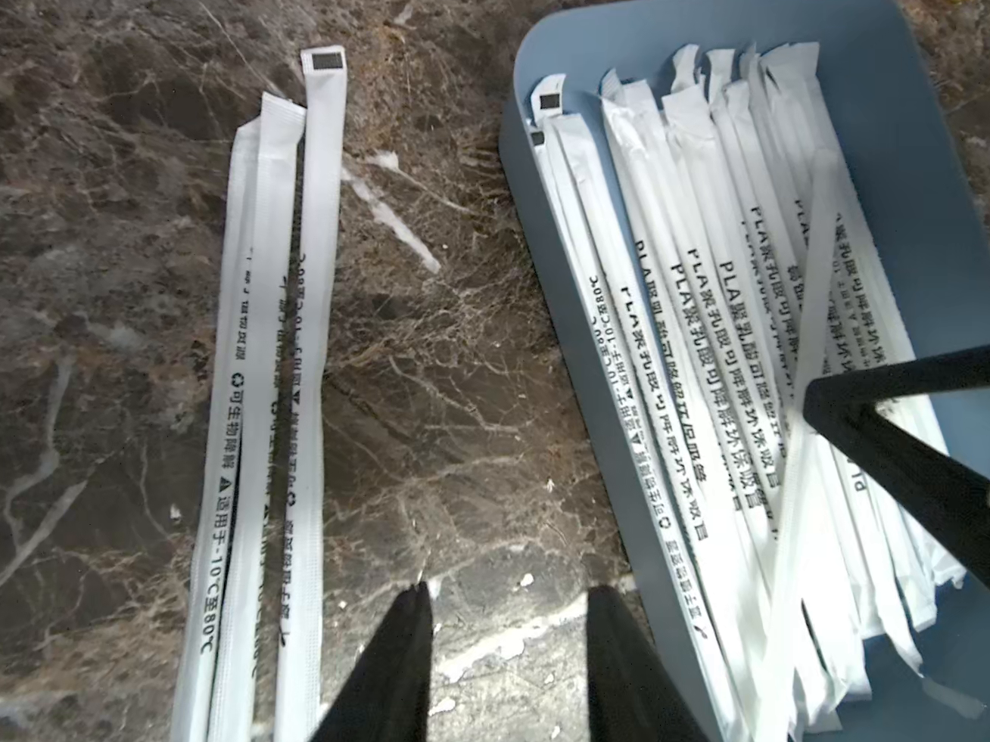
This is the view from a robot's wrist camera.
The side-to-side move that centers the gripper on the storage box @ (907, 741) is 15 centimetres right.
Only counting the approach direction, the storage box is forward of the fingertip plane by 4 centimetres.
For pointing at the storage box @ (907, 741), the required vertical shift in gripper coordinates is down.
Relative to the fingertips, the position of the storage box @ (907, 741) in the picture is lower.
